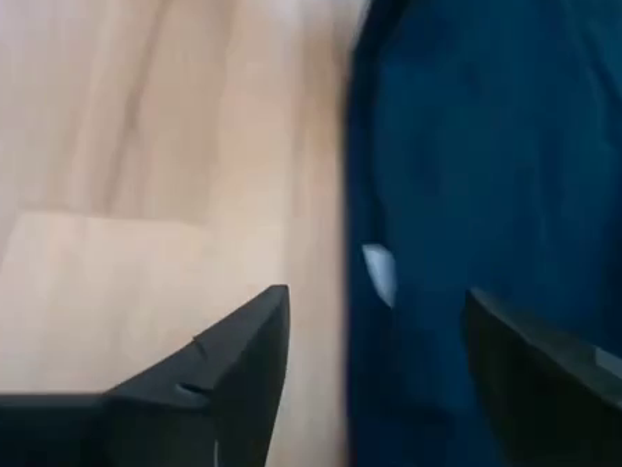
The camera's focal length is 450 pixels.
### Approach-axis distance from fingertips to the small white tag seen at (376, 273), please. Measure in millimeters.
Estimated 20 millimeters.

